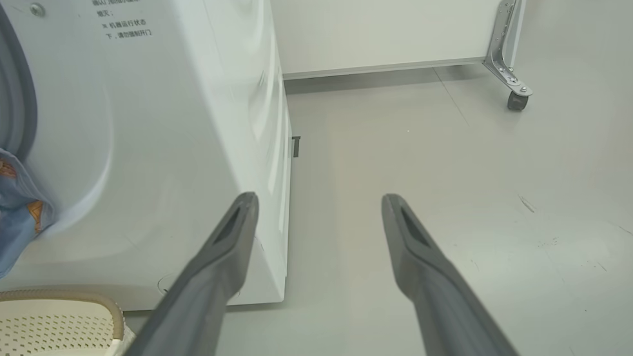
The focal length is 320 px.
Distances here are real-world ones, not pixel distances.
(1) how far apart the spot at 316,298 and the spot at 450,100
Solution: 67.9 centimetres
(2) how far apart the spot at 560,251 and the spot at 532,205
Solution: 10.3 centimetres
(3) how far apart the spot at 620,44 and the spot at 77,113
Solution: 155.8 centimetres
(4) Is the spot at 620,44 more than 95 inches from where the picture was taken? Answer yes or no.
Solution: no
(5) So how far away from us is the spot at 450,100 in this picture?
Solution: 89.8 centimetres
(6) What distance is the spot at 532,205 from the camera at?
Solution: 62.2 centimetres
